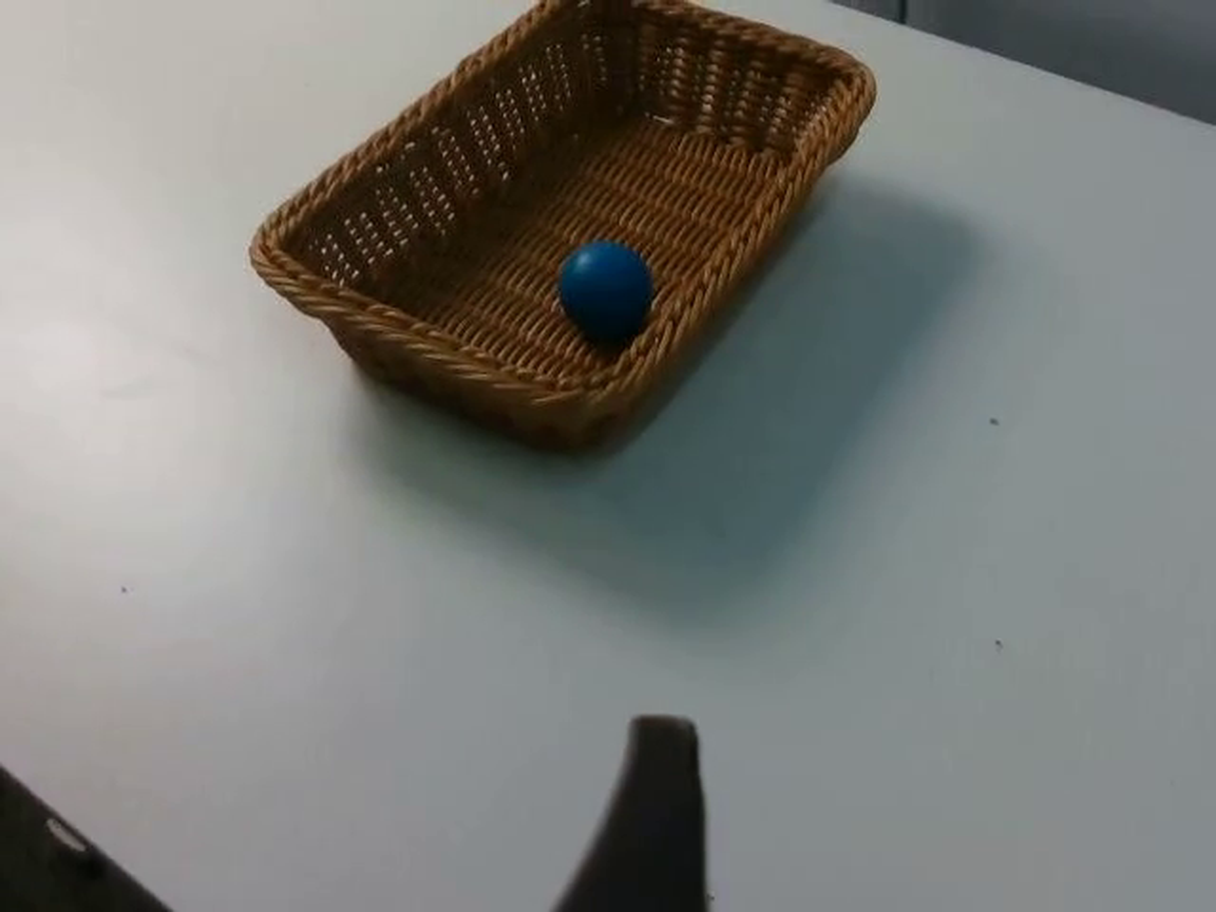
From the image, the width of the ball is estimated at 4cm.
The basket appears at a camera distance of 48cm.
